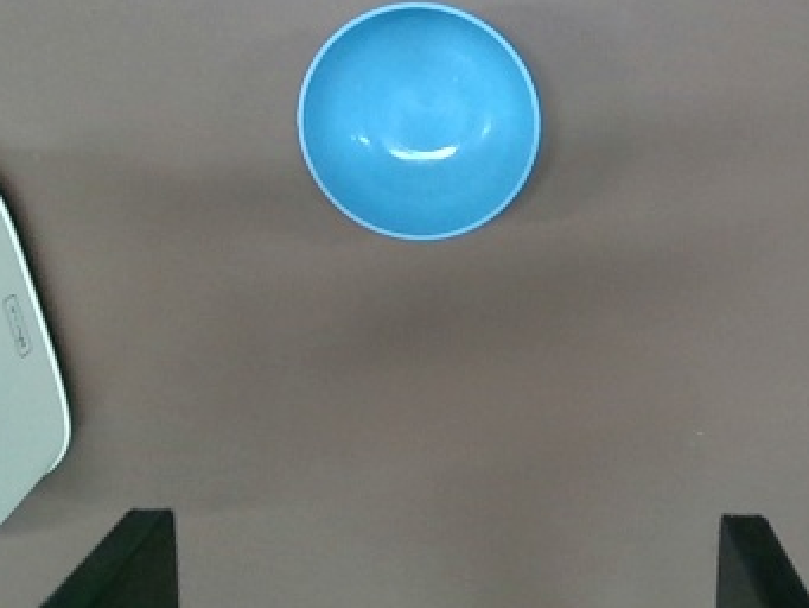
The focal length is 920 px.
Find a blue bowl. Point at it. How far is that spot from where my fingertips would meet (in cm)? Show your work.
Where the fingertips would meet: at (452, 534), depth ≈ 16.4 cm
Blue bowl: at (416, 105), depth ≈ 54.7 cm
Forward = object depth − fingertip depth = 54.7 − 16.4 = 38.3 cm
Right of the fingertips ≈ -4.5 cm
Down from the fingertips ≈ -11.0 cm
Straight-line distance = √(forward² + right² + down²) = √(38.3² + (-4.5)² + (-11.0)²) = 40.1 cm
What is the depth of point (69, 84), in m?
0.549
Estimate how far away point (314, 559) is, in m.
0.637
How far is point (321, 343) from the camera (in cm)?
59.6
